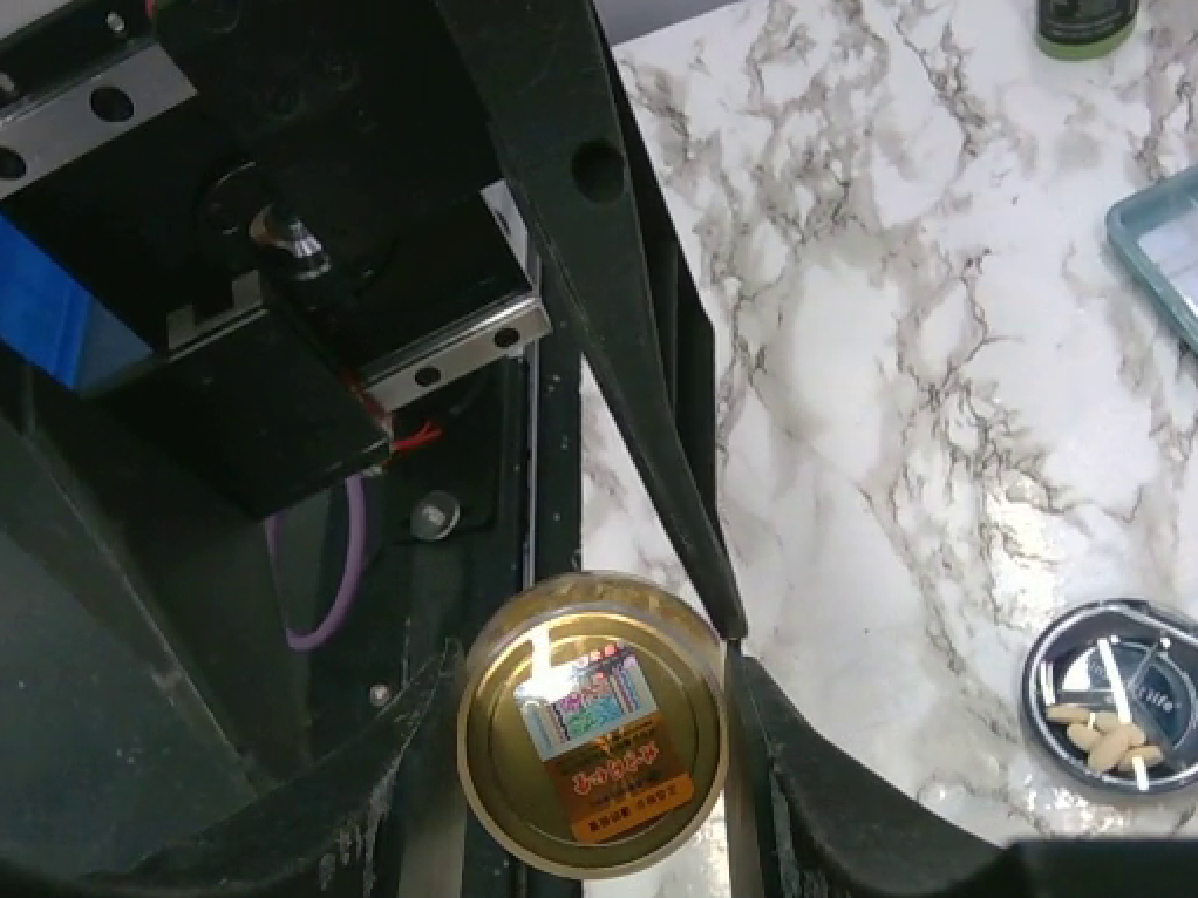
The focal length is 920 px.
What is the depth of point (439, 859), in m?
0.100
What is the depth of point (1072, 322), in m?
0.427
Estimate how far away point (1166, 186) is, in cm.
41.7
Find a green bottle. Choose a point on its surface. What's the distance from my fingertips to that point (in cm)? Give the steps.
Where the fingertips would meet: pixel (603, 680), depth ≈ 14.9 cm
Green bottle: pixel (1074, 26), depth ≈ 46.5 cm
Ahead = object depth − fingertip depth = 46.5 − 14.9 = 31.6 cm
Right of the fingertips ≈ 22.8 cm
Down from the fingertips ≈ -29.1 cm
Distance = √(ahead² + right² + down²) = √(31.6² + 22.8² + (-29.1)²) = 48.6 cm
